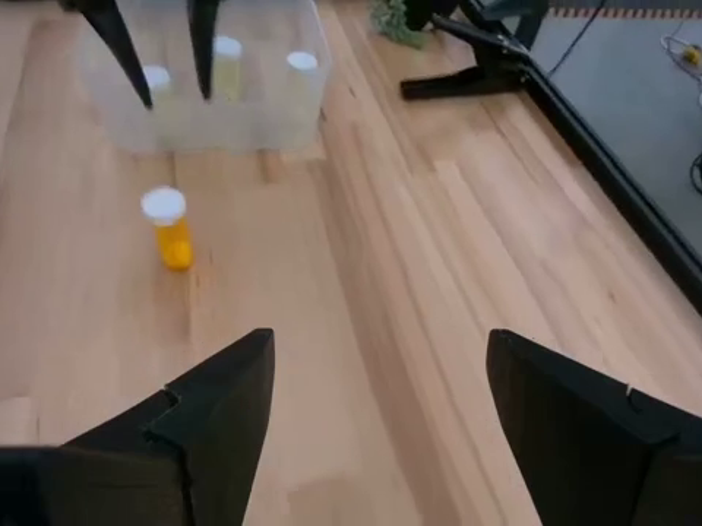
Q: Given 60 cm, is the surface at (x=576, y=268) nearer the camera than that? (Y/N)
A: Y
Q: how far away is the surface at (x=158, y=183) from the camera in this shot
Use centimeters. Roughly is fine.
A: 39 cm
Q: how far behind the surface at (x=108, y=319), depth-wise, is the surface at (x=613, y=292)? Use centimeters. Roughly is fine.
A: 7 cm
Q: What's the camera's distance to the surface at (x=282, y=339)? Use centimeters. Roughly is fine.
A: 32 cm
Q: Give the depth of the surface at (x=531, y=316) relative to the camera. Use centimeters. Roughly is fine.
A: 36 cm
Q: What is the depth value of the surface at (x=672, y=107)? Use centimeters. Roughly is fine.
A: 222 cm
